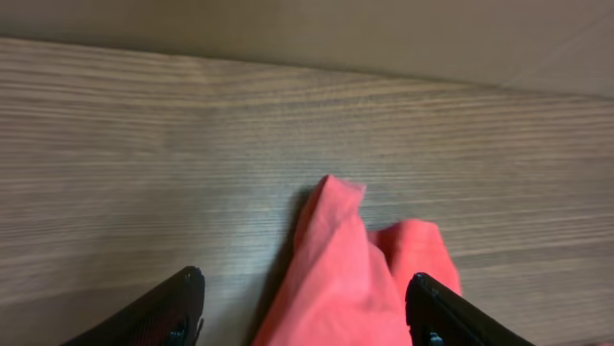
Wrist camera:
<question>Estimate depth: the point at (295, 257).
A) 2.2 cm B) 4.5 cm C) 19.5 cm D) 9.4 cm</question>
<answer>C)</answer>
<question>Next: the point at (14, 228) or the point at (408, 206), which is closer to the camera?
A) the point at (408, 206) B) the point at (14, 228)</question>
<answer>B)</answer>
<question>Could you tell me how far apart the point at (287, 125) and the point at (14, 228) really are?
A) 18.1 cm B) 11.1 cm C) 29.7 cm</question>
<answer>A)</answer>
